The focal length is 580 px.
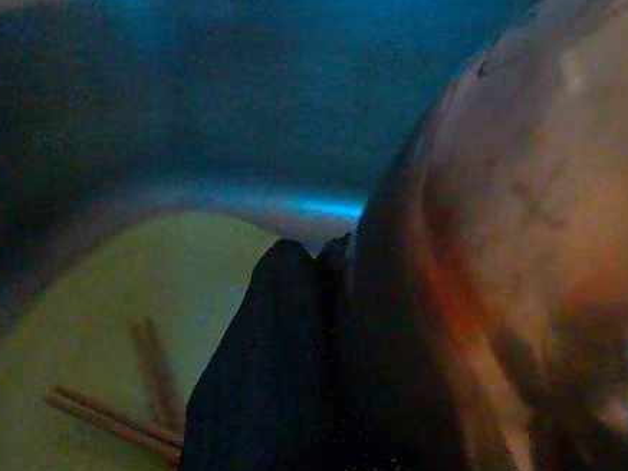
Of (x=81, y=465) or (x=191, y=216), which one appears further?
(x=191, y=216)

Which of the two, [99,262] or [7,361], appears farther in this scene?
[99,262]

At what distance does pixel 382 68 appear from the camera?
341 mm

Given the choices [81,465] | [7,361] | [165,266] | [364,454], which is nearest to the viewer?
[364,454]

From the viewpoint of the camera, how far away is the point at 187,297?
34.9 centimetres

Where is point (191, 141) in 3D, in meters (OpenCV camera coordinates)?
(-0.085, -0.066, 0.392)

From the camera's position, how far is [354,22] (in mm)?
331

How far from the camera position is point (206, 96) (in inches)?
14.65

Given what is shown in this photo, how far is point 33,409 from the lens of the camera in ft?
0.966

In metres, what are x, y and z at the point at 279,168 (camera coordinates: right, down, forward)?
(-0.024, -0.046, 0.393)

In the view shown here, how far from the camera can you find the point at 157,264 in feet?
1.211

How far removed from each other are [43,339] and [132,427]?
88 mm

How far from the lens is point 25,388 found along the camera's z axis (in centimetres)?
30.4

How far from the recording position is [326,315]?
0.072 metres

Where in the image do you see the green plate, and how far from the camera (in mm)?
[91,425], 287 mm

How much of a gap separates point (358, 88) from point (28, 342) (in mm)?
249

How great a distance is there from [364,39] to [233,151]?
11.8 cm

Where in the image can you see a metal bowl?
(535,296)

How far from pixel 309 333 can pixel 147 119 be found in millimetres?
345
